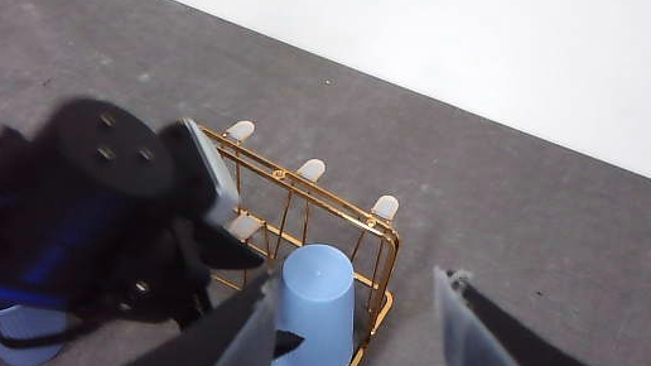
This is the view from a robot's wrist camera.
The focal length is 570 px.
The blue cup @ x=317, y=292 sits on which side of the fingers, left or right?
left

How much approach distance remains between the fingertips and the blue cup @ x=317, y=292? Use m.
0.261 meters

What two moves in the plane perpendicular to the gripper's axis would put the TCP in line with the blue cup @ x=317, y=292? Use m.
left 0.039 meters, down 0.163 meters

